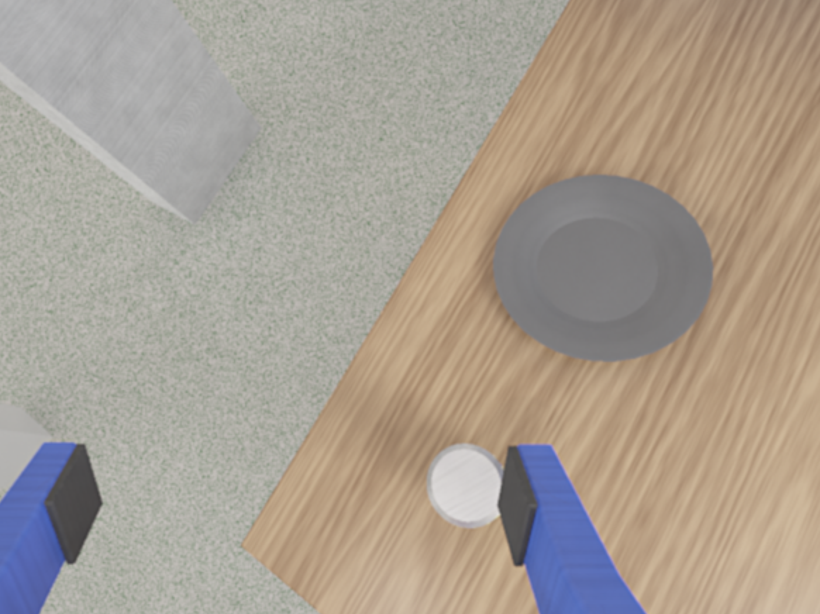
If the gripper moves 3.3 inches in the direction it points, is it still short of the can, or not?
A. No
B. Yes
B
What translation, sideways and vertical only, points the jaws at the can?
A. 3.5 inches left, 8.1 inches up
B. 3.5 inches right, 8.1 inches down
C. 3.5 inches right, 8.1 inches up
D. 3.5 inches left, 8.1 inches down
B
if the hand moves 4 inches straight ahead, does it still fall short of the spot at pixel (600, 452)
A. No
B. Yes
B
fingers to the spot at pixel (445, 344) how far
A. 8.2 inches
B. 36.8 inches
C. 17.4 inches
C
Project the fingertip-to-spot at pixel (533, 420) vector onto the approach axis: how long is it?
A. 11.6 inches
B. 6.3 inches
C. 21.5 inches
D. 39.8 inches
A
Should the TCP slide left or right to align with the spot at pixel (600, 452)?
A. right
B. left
A
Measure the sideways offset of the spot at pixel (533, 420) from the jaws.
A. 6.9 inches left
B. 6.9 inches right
B
